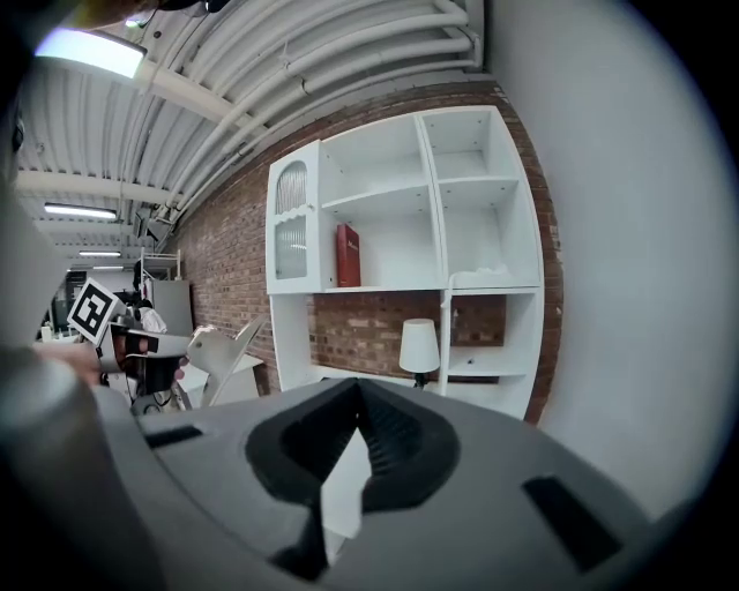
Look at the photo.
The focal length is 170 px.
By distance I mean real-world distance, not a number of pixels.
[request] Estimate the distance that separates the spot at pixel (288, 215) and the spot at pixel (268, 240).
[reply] 0.149 m.
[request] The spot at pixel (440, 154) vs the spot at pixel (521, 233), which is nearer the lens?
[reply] The spot at pixel (521, 233).
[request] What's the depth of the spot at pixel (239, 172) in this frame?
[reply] 1.295 m.
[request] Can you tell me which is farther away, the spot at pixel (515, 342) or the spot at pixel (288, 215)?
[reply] The spot at pixel (288, 215).
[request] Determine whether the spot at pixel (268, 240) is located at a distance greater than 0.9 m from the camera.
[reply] Nope.
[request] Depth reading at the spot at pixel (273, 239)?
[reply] 0.686 m.
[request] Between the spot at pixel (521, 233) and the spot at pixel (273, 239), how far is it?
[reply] 0.922 m.
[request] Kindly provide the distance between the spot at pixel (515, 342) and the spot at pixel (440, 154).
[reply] 0.848 m.
